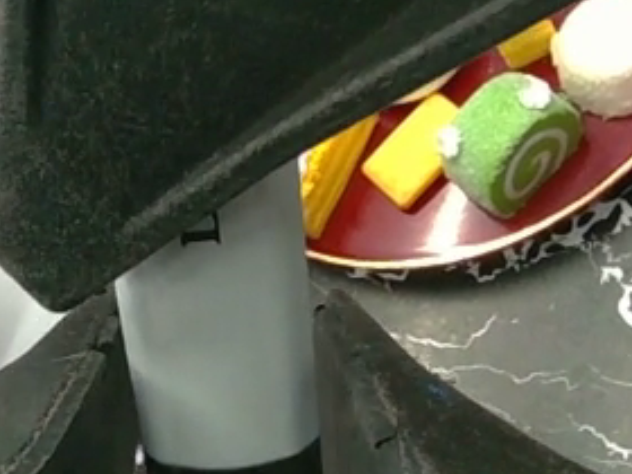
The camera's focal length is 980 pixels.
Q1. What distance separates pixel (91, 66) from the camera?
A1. That's 85 mm.

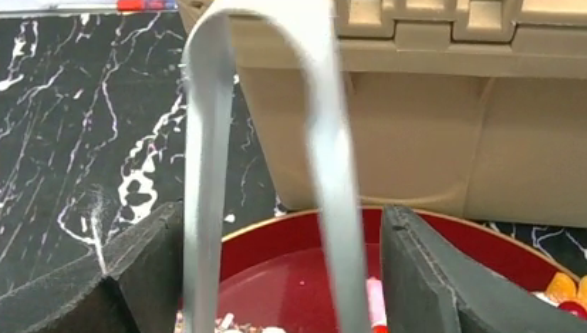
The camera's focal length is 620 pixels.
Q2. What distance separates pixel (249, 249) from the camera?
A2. That's 341 mm.

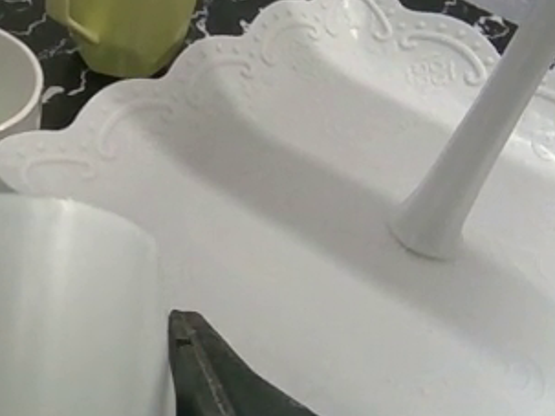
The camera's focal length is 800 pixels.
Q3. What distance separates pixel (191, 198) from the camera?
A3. That's 240 mm.

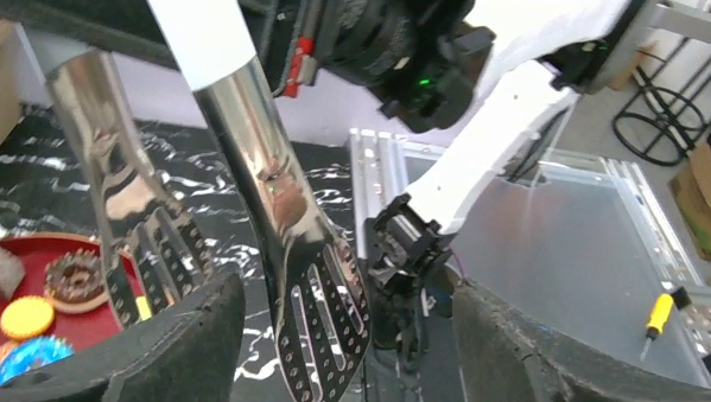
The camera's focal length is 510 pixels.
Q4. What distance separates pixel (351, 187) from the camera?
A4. That's 780 mm.

